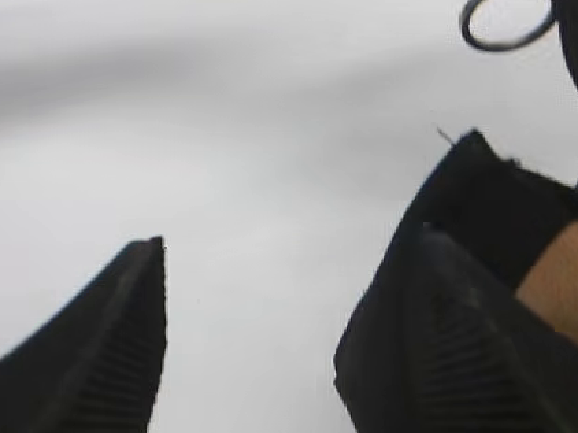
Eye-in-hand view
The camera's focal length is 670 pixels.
Judging by eye, the spot at pixel (x=343, y=114) is 16.0in from the camera.
Of the spot at pixel (x=370, y=204) and the spot at pixel (x=85, y=389), the camera is farther from the spot at pixel (x=370, y=204).
The spot at pixel (x=249, y=165) appears at a camera distance of 15.6in.
Measured from the camera, the spot at pixel (x=426, y=76) is 16.3in away.
The camera depth at the spot at pixel (x=510, y=28) is 16.8in.
The distance separating the spot at pixel (x=510, y=28) and the spot at pixel (x=370, y=204) is roughly 6.3in.
